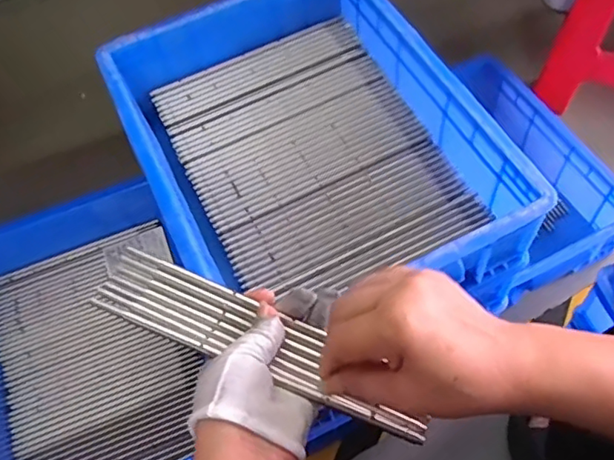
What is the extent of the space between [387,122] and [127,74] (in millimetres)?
293

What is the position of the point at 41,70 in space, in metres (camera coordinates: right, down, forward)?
(-0.720, -0.430, 1.649)

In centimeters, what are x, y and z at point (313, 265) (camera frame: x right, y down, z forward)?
(0.7, 3.6, 56.7)

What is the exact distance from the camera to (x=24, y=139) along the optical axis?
167.6 centimetres

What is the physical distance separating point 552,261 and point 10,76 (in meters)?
1.47

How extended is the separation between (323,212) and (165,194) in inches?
6.22

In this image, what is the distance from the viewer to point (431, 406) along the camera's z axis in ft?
0.99

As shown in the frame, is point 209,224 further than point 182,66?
No

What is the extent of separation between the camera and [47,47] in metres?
1.63

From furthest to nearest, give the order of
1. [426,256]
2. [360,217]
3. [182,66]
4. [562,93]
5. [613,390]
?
1. [562,93]
2. [182,66]
3. [360,217]
4. [426,256]
5. [613,390]

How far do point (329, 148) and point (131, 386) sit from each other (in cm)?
41.5

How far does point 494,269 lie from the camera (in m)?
0.56

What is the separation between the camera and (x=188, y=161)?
0.64 m

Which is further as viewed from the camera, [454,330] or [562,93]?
[562,93]

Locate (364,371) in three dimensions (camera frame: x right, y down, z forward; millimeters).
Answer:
(34, 83, 327)

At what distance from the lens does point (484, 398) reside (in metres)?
0.30

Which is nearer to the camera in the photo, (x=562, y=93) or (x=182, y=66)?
(x=182, y=66)

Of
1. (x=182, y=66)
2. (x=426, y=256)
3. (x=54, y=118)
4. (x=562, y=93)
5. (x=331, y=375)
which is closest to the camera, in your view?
(x=331, y=375)

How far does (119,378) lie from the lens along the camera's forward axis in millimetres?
767

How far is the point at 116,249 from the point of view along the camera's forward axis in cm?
83.5

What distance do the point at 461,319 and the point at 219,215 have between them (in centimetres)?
34.1

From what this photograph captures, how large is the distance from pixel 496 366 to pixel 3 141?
5.444ft

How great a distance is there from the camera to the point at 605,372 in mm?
292
